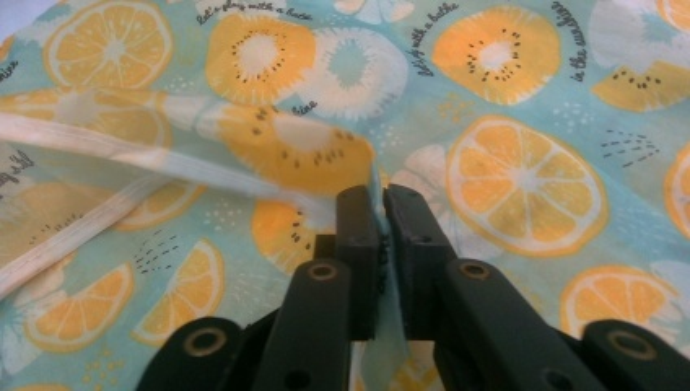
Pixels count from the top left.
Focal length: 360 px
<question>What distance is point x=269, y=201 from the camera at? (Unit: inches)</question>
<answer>4.0 in</answer>
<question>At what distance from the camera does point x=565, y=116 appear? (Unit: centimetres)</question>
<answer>12.6 cm</answer>
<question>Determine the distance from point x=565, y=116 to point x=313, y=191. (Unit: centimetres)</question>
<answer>9.6 cm</answer>
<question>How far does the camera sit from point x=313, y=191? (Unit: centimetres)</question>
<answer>10.2 cm</answer>
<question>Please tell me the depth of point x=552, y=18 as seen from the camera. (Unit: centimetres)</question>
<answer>14.3 cm</answer>
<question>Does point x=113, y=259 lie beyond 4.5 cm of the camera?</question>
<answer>yes</answer>
